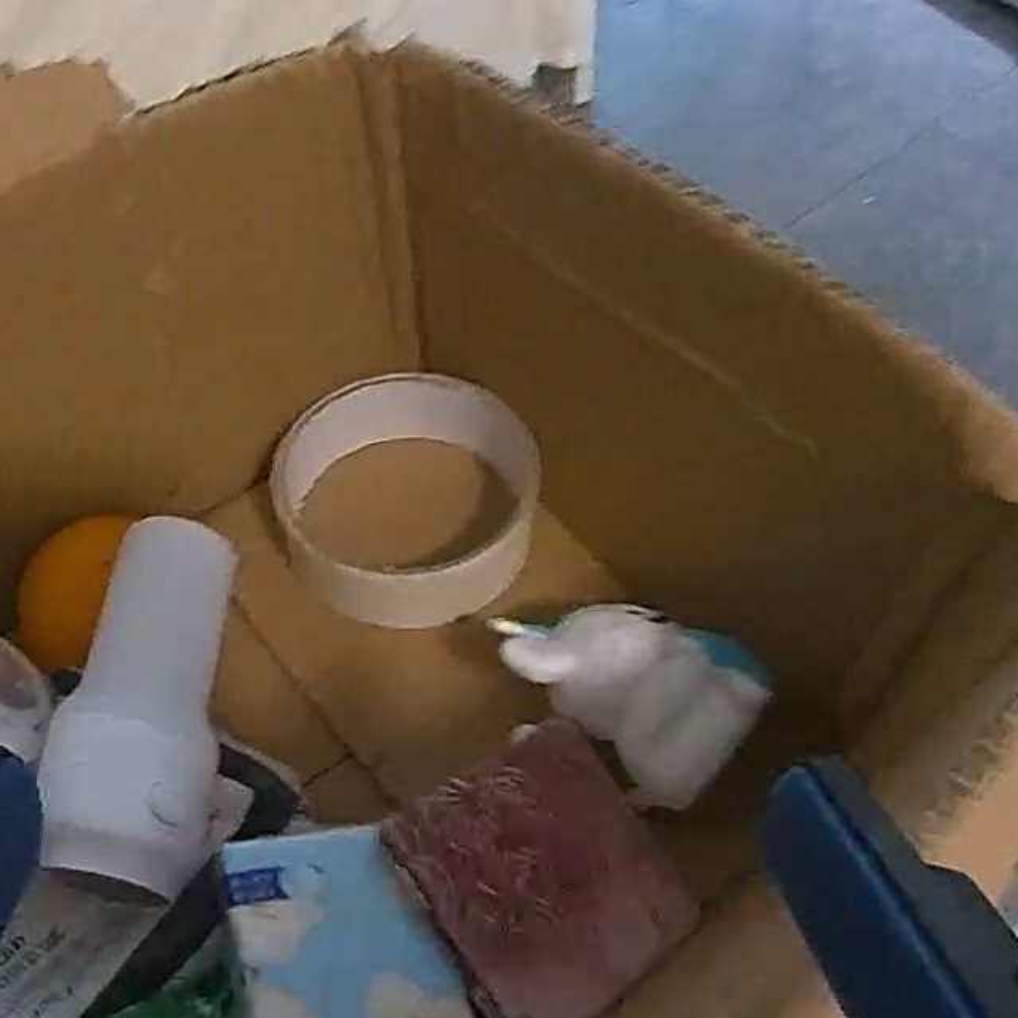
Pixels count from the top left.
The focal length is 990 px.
Query: Is the white bottle located at column 144, row 709 narrow enough for a parallel gripper with a 1.8 cm stroke? Return JSON.
Result: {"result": false}
Query: Relative to the white bottle located at column 144, row 709, which way is the open cardboard box located at column 652, row 304 in the photo: right or left? Return JSON.
Result: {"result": "right"}
Query: Vertically in the frame, which direction is the open cardboard box located at column 652, row 304 from the white bottle located at column 144, row 709: down or up? Return JSON.
Result: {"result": "up"}
Query: Which way, left or right, should the open cardboard box located at column 652, row 304 be dragged across the image to reach the tape roll located at column 408, row 588? Return JSON.
Result: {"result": "left"}
Query: With respect to the white bottle located at column 144, row 709, is the blue tissue pack located at column 354, row 980 on the right or the left as seen in the photo? Return JSON.
Result: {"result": "right"}
Query: Judging by the image, which way, down or up, should the blue tissue pack located at column 354, row 980 go to reach the white bottle located at column 144, row 709? Return JSON.
Result: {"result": "up"}
